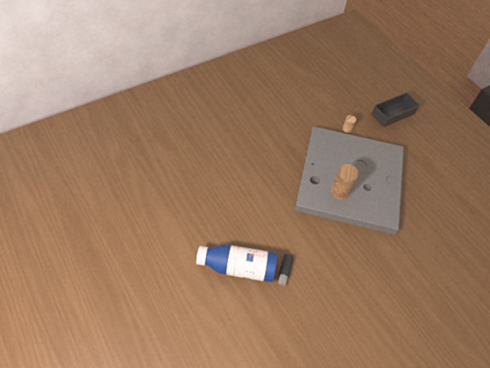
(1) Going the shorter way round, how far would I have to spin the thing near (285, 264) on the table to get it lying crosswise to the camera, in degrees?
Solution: 75
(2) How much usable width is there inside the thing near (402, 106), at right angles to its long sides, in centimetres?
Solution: 3.9
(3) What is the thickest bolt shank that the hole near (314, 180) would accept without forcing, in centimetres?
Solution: 1.9
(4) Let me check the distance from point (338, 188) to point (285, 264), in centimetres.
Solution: 16.4
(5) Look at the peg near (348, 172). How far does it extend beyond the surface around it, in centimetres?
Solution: 6.0
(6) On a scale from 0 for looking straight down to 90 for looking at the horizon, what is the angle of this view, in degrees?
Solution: 34
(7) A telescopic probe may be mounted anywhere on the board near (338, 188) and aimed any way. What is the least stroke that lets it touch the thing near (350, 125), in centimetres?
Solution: 2.0
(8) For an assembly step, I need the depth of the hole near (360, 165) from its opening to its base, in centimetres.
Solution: 0.4
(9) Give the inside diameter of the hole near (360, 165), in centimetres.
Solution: 2.8
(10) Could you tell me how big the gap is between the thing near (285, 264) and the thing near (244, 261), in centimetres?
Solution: 0.9
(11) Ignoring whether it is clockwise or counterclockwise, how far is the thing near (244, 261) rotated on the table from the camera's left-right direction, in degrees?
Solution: 9
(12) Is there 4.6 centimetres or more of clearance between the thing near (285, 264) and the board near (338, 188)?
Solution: Yes
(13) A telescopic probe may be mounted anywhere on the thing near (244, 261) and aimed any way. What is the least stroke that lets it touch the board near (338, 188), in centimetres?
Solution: 10.8
